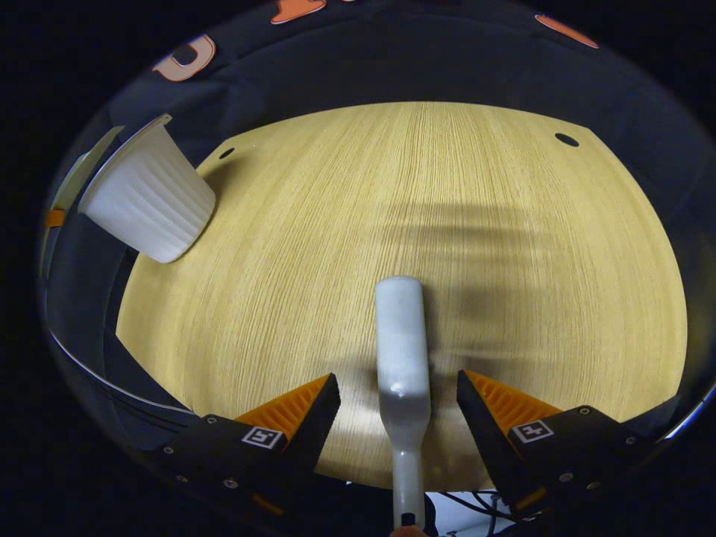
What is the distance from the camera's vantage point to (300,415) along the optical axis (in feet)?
0.303

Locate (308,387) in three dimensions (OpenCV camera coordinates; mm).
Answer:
(-32, 79, 124)

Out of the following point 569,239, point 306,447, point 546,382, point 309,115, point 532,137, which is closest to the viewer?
point 306,447

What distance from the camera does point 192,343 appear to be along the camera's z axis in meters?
0.248

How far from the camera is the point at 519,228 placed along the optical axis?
20.2 centimetres

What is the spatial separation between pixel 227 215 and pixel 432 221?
0.312 metres

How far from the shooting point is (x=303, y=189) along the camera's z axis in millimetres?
312

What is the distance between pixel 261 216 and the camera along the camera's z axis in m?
0.309

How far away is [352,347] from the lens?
0.196 metres

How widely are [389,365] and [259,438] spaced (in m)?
0.104

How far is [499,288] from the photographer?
183 millimetres

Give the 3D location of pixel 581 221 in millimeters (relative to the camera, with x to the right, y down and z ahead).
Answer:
(256, -66, 181)

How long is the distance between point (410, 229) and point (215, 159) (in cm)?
63.1

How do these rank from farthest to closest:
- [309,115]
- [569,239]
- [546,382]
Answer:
1. [309,115]
2. [569,239]
3. [546,382]

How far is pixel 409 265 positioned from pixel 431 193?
0.106 meters

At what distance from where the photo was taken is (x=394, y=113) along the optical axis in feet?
1.237

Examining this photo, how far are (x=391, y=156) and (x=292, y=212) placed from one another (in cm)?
16.2

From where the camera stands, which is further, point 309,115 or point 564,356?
point 309,115

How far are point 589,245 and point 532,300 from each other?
11.7 centimetres

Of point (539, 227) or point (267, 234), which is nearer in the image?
point (539, 227)

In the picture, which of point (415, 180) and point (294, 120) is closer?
point (415, 180)

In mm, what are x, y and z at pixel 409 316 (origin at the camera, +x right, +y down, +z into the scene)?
(36, 39, 162)

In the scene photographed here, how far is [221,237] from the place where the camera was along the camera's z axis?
318 millimetres
